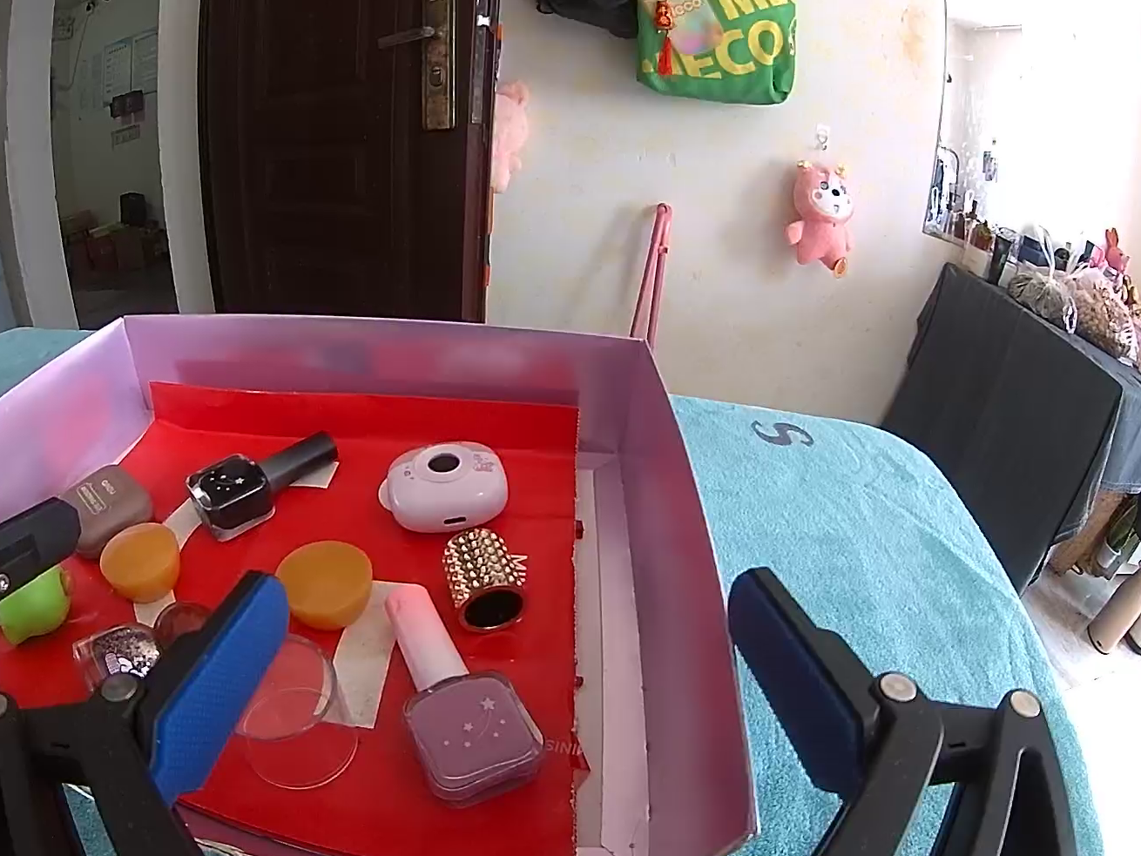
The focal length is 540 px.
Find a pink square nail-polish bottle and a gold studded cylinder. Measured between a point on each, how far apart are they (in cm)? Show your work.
Pink square nail-polish bottle: at (461, 723), depth ≈ 13.0 cm
Gold studded cylinder: at (487, 574), depth ≈ 17.3 cm
Offset across the image ≈ 3.3 cm
Depth offset = 17.3 − 13.0 = 4.3 cm
Total distance = √(offset across the image² + depth offset²) = √(3.3² + 4.3²) = 5.4 cm
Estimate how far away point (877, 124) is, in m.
0.85
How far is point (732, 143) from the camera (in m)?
0.95
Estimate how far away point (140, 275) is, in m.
3.22
